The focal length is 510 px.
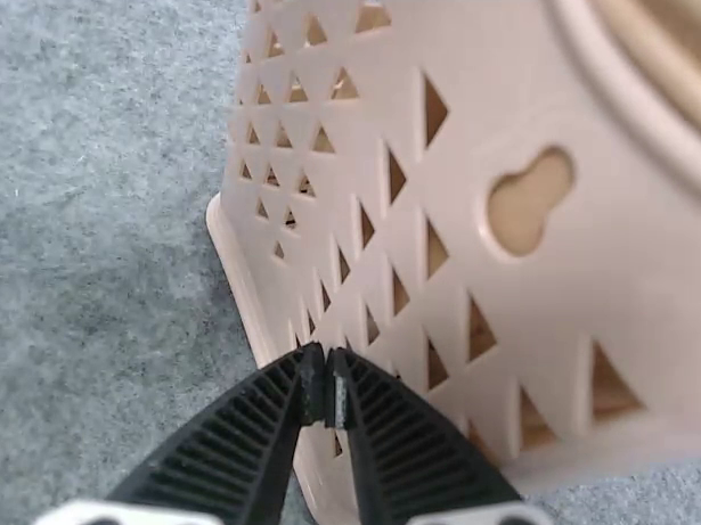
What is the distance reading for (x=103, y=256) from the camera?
0.644 feet

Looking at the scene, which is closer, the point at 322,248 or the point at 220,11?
the point at 322,248

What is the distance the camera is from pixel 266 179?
16.2 centimetres

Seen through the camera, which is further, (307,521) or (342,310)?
(307,521)

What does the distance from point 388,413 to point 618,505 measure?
0.156 meters

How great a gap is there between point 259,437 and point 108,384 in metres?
0.105

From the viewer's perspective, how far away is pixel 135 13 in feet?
0.882

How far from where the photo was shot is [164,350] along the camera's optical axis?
185 millimetres

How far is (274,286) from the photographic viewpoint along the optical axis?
0.578 feet

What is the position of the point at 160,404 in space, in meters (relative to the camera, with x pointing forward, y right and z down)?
(0.175, -0.064, 0.048)

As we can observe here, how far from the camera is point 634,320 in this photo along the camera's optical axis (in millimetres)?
64

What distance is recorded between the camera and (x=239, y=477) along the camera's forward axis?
0.274ft

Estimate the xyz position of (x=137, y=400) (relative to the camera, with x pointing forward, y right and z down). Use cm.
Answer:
(17.4, -7.1, 4.6)

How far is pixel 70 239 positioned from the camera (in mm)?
196

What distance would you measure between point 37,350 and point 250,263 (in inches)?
2.94

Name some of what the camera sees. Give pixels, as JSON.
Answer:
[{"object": "basket wall", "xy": [447, 221]}]

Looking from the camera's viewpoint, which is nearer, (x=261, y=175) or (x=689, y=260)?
(x=689, y=260)

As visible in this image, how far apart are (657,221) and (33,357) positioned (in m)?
0.183
